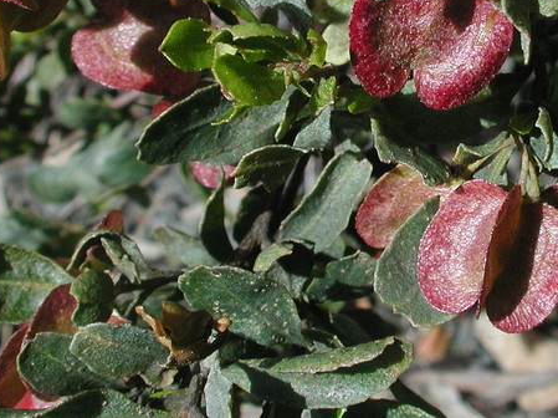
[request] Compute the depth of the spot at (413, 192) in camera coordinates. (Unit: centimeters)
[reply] Roughly 15.8 cm
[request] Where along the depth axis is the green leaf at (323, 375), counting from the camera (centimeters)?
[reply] Roughly 14.6 cm
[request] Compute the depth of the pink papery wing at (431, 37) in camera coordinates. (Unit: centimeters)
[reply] Roughly 14.1 cm
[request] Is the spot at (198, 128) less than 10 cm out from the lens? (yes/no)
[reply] No
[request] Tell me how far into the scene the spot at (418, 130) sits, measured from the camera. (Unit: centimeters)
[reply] Roughly 15.7 cm
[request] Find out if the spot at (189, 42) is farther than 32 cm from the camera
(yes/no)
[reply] No
